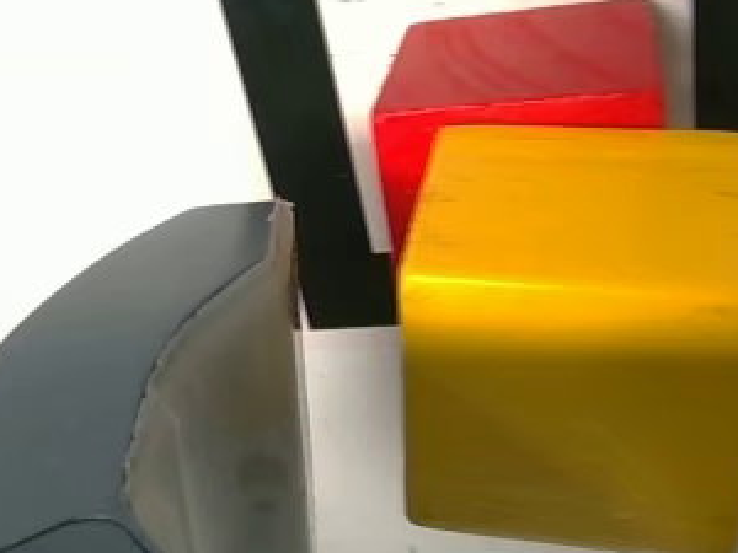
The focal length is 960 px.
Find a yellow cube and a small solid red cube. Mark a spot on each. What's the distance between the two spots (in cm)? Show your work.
Yellow cube: at (601, 286), depth ~ 9.9 cm
Small solid red cube: at (569, 65), depth ~ 13.9 cm
Gap across the image ~ 3.4 cm
Depth gap = 13.9 - 9.9 = 4.0 cm
Straight-line distance = sqrt(gap across the image**2 + depth gap**2) = sqrt(3.4**2 + 4.0**2) = 5.2 cm
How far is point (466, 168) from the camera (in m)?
0.121
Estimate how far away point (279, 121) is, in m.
0.186
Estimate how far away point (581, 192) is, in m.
0.113
